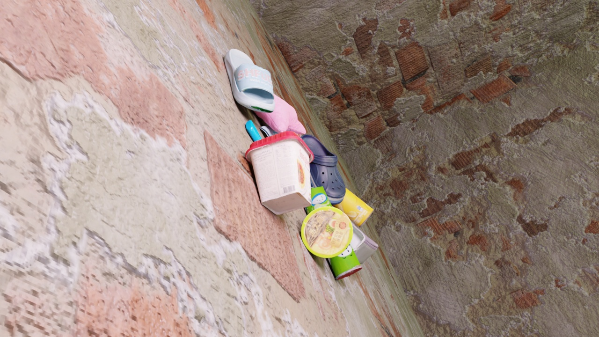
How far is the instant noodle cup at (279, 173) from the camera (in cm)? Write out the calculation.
Opposite edges: (279, 133), (279, 214)
Physical size across the view ≈ 15.5 cm
Apparent size = 214 - 133 = 81 px
Focal length ≈ 430 px
Distance from the camera = focal length * physical size / apparent size = 430 * 15.5 / 81 = 82.3 cm
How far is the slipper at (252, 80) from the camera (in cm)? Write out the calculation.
Opposite edges: (242, 51), (257, 111)
Physical size across the view ≈ 14.8 cm
Apparent size = sqrt((257 - 242)^2 + (111 - 51)^2) = 62 px
Distance from the camera = focal length * physical size / apparent size = 430 * 14.8 / 62 = 102.6 cm
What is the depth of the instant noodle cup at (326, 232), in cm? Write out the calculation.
Opposite edges: (300, 231), (353, 231)
Physical size across the view ≈ 11.9 cm
Apparent size = 353 - 300 = 53 px
Distance from the camera = focal length * physical size / apparent size = 430 * 11.9 / 53 = 96.5 cm
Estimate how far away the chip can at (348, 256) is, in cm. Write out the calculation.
Opposite edges: (311, 188), (352, 274)
Physical size across the view ≈ 24.2 cm
Apparent size = sqrt((352 - 311)^2 + (274 - 188)^2) = 95 px
Distance from the camera = focal length * physical size / apparent size = 430 * 24.2 / 95 = 109.5 cm
